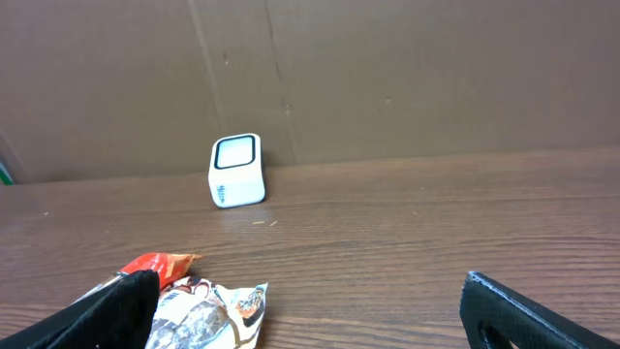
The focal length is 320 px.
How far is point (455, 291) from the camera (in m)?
0.31
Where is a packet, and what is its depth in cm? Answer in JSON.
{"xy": [207, 316], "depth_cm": 27.5}
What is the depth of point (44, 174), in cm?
82.0
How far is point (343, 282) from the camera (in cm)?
34.7
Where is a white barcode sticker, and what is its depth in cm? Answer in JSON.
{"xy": [175, 305], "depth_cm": 29.3}
